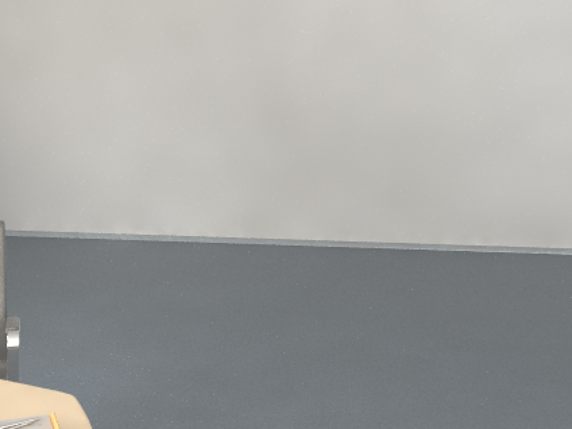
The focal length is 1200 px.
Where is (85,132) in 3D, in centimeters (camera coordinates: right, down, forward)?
(-127, -52, 756)

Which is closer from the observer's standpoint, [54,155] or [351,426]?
[351,426]

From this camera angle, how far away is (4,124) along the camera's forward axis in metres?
7.56

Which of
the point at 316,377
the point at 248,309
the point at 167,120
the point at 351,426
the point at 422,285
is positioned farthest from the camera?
the point at 167,120

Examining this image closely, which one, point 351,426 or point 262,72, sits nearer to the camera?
point 351,426

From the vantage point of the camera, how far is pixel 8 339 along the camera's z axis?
4154mm

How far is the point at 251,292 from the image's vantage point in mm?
6850

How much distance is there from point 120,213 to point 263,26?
5.01 ft

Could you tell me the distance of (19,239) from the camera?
25.2ft

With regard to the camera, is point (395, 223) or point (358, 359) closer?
point (358, 359)

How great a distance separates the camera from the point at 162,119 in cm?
751

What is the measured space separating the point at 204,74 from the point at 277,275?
53.1 inches

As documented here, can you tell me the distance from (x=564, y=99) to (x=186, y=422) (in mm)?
3433

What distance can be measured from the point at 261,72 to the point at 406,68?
90 cm

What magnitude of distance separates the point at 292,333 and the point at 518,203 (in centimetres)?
208

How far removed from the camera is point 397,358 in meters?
5.99

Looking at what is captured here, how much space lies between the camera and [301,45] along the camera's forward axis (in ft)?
24.1

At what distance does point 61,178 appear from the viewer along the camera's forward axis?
25.1 ft

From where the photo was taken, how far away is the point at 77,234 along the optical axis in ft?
25.4

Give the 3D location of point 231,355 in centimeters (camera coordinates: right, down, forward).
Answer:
(-27, 70, 598)

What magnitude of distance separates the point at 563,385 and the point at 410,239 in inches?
83.4

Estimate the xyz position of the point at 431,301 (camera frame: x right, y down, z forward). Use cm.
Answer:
(82, 49, 677)

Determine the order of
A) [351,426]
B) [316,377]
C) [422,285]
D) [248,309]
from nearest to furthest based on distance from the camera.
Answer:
[351,426] < [316,377] < [248,309] < [422,285]
